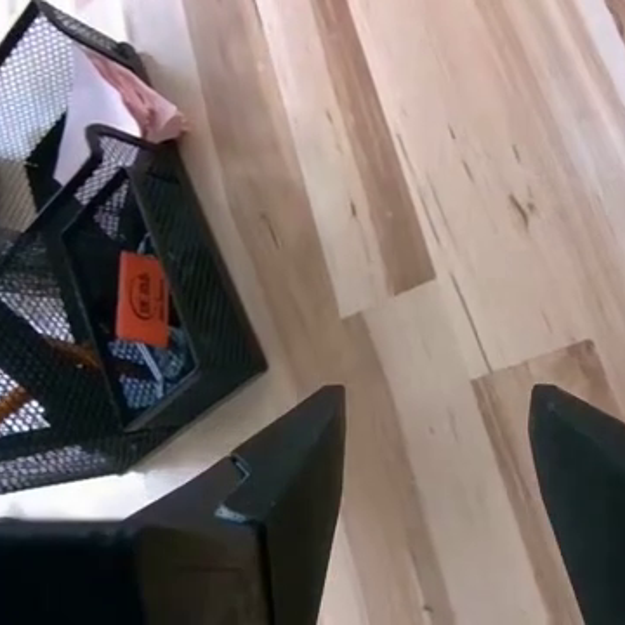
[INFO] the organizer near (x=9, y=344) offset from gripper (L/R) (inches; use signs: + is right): -6.3
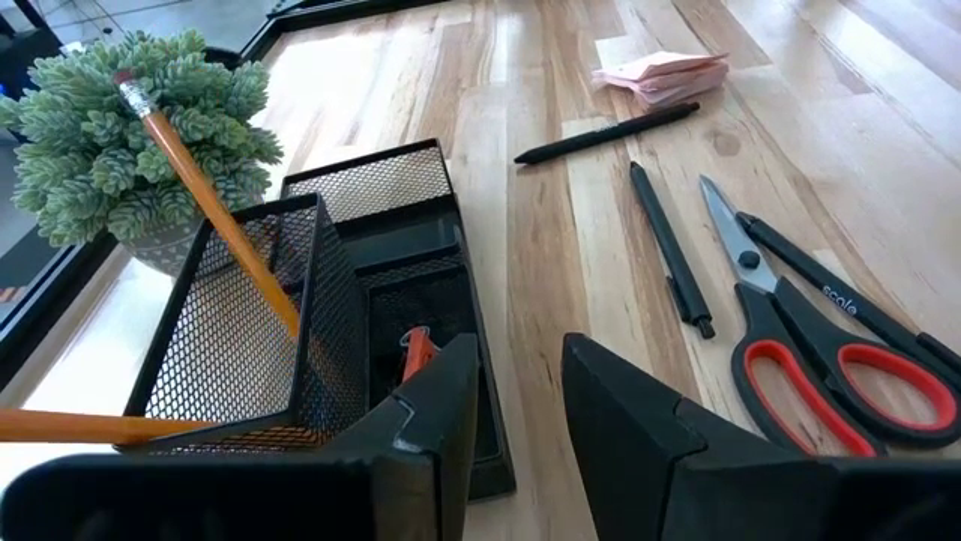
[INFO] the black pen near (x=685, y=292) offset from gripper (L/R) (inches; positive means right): +3.7
